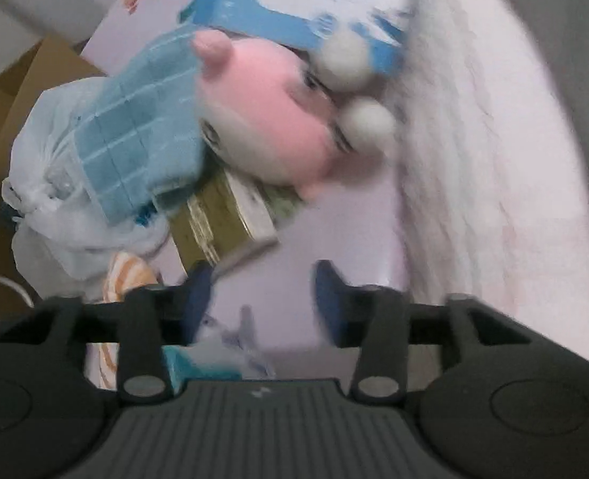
If you stretched a string from the spot at x=530, y=25 straight to the doll at x=261, y=107, how long would it be?
about 14.6 cm
If you stretched a string from the spot at x=448, y=254 straight to the spot at x=324, y=71, how long would it be?
about 9.9 cm
If you stretched a string from the spot at x=336, y=214 straight to the spot at x=352, y=135, how long would it be?
about 6.2 cm
